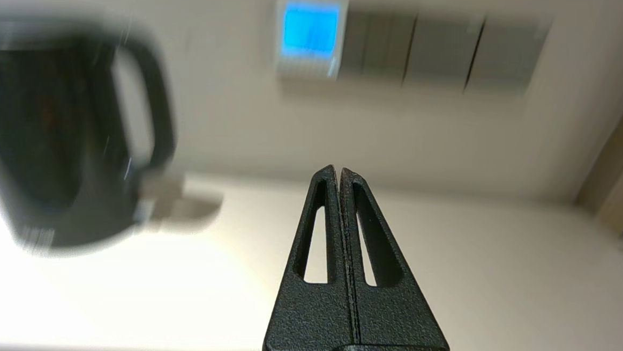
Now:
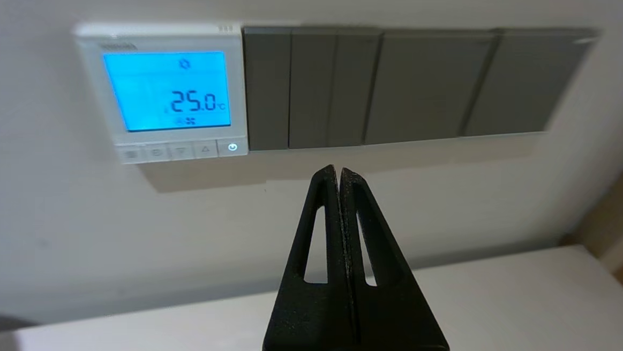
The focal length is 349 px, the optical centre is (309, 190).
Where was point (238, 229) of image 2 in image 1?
[321, 142]
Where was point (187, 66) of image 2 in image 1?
[318, 21]
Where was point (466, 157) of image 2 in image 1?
[475, 111]
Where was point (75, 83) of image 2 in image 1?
[263, 29]
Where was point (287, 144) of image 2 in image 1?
[360, 74]
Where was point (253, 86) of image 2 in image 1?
[347, 37]
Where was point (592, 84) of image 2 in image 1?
[559, 65]
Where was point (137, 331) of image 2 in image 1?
[248, 196]
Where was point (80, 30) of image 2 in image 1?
[276, 1]
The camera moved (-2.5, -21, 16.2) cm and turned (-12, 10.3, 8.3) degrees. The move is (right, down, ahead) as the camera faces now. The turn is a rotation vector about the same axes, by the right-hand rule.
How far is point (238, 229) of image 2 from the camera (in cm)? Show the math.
In image 1: (321, 142)
Lens distortion: small
Corrected for the turn = (321, 142) rotated by (12, -10.3, -8.3) degrees = (244, 67)
Parallax in y = 67 - 229 = -162 px
Pixels from centre = 67 - 190 = -123 px
Depth = (focal length * move down - pixels from centre * move ahead) / parallax = (349 * (-21) - (-123) * 16.2) / (-162) = (-7329 - (-1992.6)) / (-162) = -5336.4 / (-162) = 32.9 cm
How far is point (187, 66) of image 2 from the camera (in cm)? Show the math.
In image 1: (318, 21)
Lens distortion: small
Corrected for the turn = (318, 21) rotated by (12, -10.3, -8.3) degrees = (217, -80)
Parallax in y = -80 - 66 = -146 px
Pixels from centre = -80 - 190 = -270 px
Depth = (focal length * move down - pixels from centre * move ahead) / parallax = (349 * (-21) - (-270) * 16.2) / (-146) = (-7329 - (-4374)) / (-146) = -2955 / (-146) = 20.2 cm
